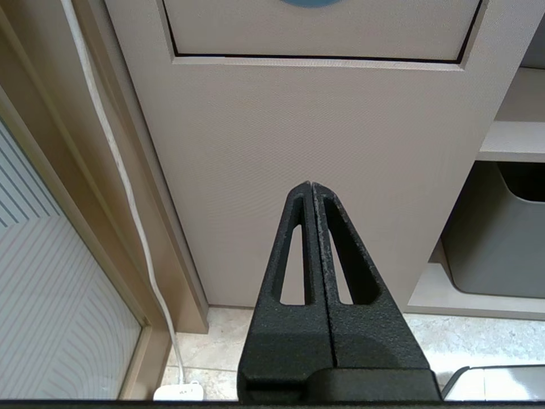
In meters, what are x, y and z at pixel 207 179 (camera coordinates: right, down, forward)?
(-0.090, -0.035, 0.516)

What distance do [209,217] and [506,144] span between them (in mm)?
426

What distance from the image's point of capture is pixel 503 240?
0.62 meters

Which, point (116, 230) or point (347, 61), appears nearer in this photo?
point (347, 61)

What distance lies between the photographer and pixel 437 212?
0.53 metres

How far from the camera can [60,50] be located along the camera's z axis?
1.109ft

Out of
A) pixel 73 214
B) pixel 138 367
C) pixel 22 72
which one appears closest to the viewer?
pixel 22 72

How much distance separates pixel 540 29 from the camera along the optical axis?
1.795ft

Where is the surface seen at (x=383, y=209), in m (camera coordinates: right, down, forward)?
(0.159, 0.007, 0.534)

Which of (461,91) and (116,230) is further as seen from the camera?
(116,230)

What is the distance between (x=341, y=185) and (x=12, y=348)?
1.368 ft

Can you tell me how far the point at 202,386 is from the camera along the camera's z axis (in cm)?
68.6

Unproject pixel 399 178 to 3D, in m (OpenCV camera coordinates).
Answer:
(0.168, -0.034, 0.488)

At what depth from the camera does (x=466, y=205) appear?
28.00 inches

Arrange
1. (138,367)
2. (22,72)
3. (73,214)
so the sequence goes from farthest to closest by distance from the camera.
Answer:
(138,367)
(73,214)
(22,72)

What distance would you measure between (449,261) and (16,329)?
771 millimetres

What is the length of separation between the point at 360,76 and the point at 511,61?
14.6cm

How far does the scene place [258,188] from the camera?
1.714ft

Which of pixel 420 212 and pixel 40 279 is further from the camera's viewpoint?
pixel 420 212

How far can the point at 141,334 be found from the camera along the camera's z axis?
0.66 meters

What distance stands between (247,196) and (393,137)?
216mm

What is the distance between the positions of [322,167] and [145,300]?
38.8 centimetres

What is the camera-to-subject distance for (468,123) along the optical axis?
0.42 m
